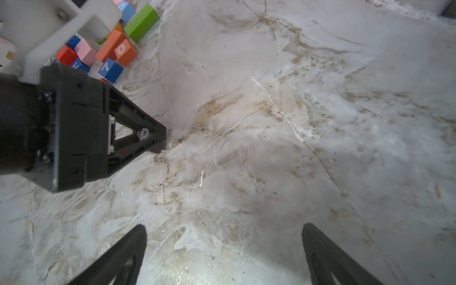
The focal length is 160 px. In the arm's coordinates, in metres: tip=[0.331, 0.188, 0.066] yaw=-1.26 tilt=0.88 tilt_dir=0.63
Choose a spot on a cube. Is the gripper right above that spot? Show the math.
Cube: pixel (125, 51)
Where the gripper would land: (246, 224)
Gap right in the picture ≈ -0.181 m
Gap up in the picture ≈ 0.229 m
Picture right, in the arm's axes = (cos(yaw), sin(yaw)) = (cos(-1.26), sin(-1.26)) = (0.306, -0.952)
Picture up, in the arm's axes = (-sin(yaw), cos(yaw)) = (0.952, 0.306)
Move = gap right * picture right + gap up * picture up = -0.181 * (0.306, -0.952) + 0.229 * (0.952, 0.306) = (0.163, 0.242) m
New position = tip + move = (0.331, 0.188) + (0.163, 0.242) = (0.494, 0.430) m
Distance to move = sqrt(0.163^2 + 0.242^2) = 0.292 m
Lined up (within 0.02 m)? 0.292 >= 0.02, so no
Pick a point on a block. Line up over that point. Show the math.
Block: pixel (146, 18)
Where the gripper would land: (246, 224)
Gap right in the picture ≈ -0.151 m
Gap up in the picture ≈ 0.287 m
Picture right, in the arm's axes = (cos(yaw), sin(yaw)) = (cos(-1.26), sin(-1.26)) = (0.306, -0.952)
Picture up, in the arm's axes = (-sin(yaw), cos(yaw)) = (0.952, 0.306)
Move = gap right * picture right + gap up * picture up = -0.151 * (0.306, -0.952) + 0.287 * (0.952, 0.306) = (0.227, 0.232) m
New position = tip + move = (0.331, 0.188) + (0.227, 0.232) = (0.558, 0.420) m
Distance to move = sqrt(0.227^2 + 0.232^2) = 0.325 m
Lined up before the move (within 0.02 m)? 0.325 >= 0.02, so no
